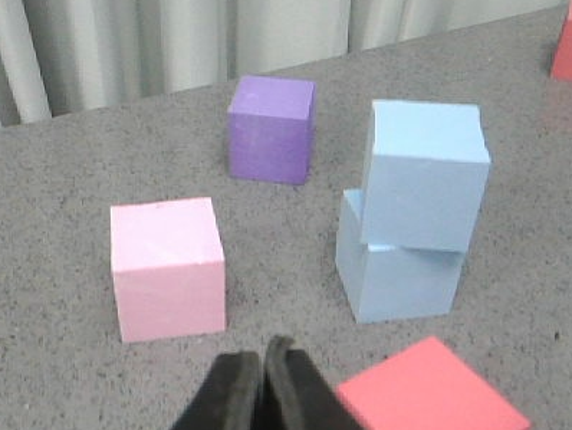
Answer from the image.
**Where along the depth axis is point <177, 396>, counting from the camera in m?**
0.387 metres

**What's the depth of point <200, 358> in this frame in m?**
0.409 metres

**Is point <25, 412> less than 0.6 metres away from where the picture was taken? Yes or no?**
yes

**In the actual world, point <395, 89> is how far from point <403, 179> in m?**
0.327 metres

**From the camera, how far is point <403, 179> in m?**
0.371 metres

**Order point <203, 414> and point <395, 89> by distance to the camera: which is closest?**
point <203, 414>

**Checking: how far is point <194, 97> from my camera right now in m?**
0.658 metres

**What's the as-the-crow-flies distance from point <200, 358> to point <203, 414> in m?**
0.321 metres

